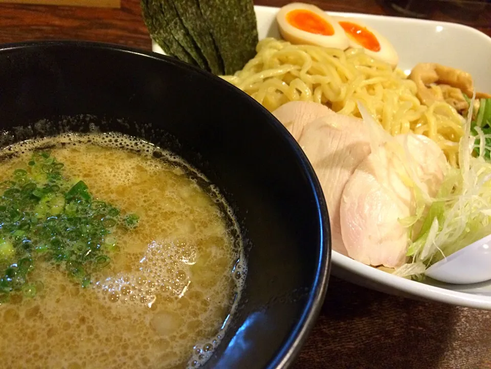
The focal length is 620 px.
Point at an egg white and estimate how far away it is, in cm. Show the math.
Location: (309, 36)
Endpoints: (276, 17), (349, 42)
Apparent size = √((349 − 276)² + (42 − 17)²) = 77 px
True size ≈ 5.3 cm
Depth = focal length × true size / apparent size = 620 × 5.3 / 77 = 42.7 cm
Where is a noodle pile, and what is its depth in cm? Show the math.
Location: (347, 89)
Endpoints: (250, 60), (461, 124)
Apparent size = √((461 − 250)² + (124 − 60)²) = 220 px
True size ≈ 14.3 cm
Depth = focal length × true size / apparent size = 620 × 14.3 / 220 = 40.3 cm
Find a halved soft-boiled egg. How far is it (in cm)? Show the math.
Location: (369, 40)
Endpoints: (336, 18), (398, 62)
Apparent size = √((398 − 336)² + (62 − 18)²) = 76 px
True size ≈ 5.5 cm
Depth = focal length × true size / apparent size = 620 × 5.5 / 76 = 44.9 cm
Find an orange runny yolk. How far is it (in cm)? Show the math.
Location: (309, 22)
Endpoints: (287, 14), (333, 31)
Apparent size = √((333 − 287)² + (31 − 14)²) = 49 px
True size ≈ 3.5 cm
Depth = focal length × true size / apparent size = 620 × 3.5 / 49 = 44.3 cm
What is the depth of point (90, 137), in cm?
32.5
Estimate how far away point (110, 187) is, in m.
0.312
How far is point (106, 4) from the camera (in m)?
0.437
